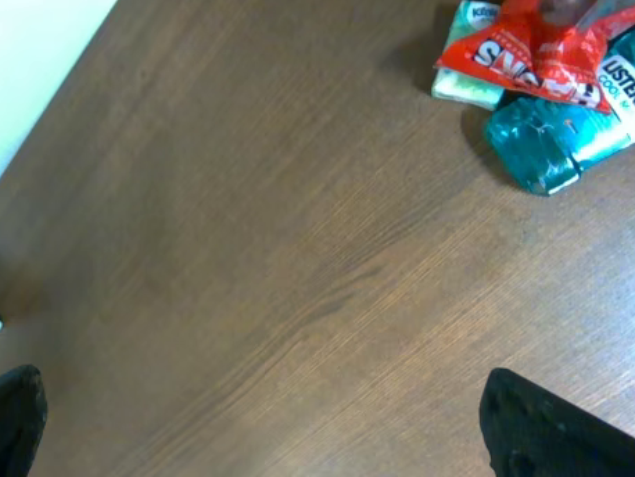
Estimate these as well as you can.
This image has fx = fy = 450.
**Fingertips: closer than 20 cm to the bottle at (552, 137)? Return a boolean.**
false

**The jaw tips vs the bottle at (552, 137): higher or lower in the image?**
lower

